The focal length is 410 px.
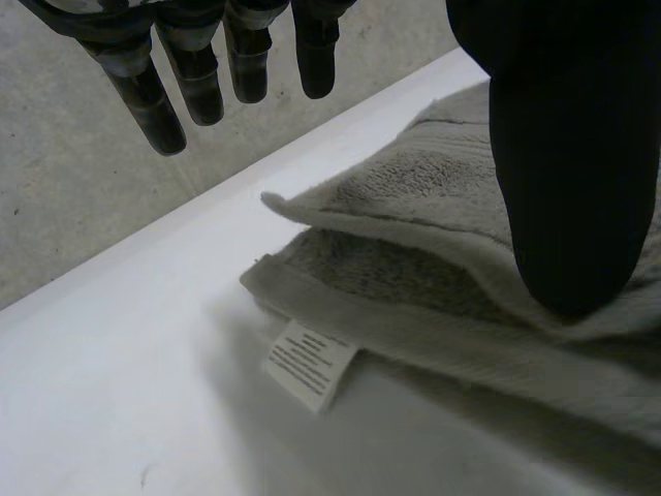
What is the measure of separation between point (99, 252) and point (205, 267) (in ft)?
0.802

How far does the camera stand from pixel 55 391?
0.359 meters

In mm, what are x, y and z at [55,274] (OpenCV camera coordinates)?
(-382, 32, 556)

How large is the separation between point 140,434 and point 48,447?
8.2 cm

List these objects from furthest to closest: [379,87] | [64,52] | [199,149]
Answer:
[379,87] > [199,149] > [64,52]

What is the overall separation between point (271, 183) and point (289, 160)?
0.070m

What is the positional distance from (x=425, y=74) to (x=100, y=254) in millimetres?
643

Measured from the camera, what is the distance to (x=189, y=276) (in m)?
0.436

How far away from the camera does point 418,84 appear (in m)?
0.734

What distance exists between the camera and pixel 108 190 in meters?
0.575

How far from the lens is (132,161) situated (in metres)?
0.584

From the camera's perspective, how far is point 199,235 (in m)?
0.502

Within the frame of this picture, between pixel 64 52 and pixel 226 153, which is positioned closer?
pixel 64 52

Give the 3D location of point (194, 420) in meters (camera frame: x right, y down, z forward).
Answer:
(-0.097, 0.120, 0.287)

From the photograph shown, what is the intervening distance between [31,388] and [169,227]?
0.820ft

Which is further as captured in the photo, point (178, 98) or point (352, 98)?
point (352, 98)

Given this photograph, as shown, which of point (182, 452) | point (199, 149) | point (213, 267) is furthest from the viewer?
point (199, 149)

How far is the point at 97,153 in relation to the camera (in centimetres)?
56.0

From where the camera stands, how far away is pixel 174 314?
0.393 meters

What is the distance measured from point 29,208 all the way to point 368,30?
619 millimetres

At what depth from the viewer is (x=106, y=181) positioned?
0.571m

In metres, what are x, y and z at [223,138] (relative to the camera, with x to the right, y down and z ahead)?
(-0.172, -0.179, 0.644)
